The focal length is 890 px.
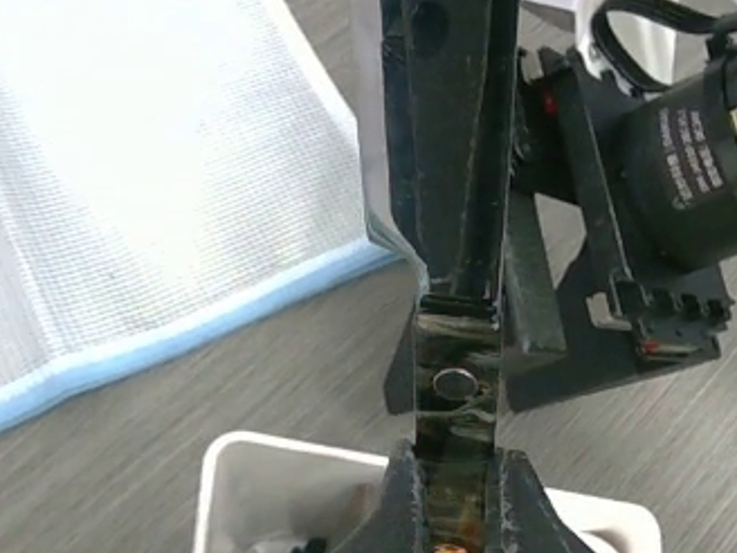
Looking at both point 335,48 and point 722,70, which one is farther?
point 335,48

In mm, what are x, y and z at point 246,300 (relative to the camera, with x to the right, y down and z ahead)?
(-51, 11, 383)

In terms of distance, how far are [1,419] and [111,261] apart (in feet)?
0.255

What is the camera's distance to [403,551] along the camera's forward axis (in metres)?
0.097

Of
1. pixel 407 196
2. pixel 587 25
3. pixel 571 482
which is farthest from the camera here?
pixel 571 482

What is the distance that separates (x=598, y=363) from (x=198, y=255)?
17.7cm

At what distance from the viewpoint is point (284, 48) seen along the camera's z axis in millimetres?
450

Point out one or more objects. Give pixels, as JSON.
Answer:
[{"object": "white box", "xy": [241, 482]}]

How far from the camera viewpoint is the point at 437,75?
0.326 feet

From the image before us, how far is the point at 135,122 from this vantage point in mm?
421

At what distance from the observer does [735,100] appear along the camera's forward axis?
241 millimetres

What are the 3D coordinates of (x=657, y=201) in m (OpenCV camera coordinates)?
(0.087, -0.023, 0.260)

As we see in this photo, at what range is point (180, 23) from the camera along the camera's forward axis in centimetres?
44.9

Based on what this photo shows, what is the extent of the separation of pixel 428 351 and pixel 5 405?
27.7cm

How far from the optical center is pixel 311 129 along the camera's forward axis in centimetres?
42.8

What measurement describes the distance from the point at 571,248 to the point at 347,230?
4.08 inches

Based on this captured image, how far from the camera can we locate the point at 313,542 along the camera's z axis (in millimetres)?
334

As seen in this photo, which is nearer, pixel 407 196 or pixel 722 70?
pixel 407 196
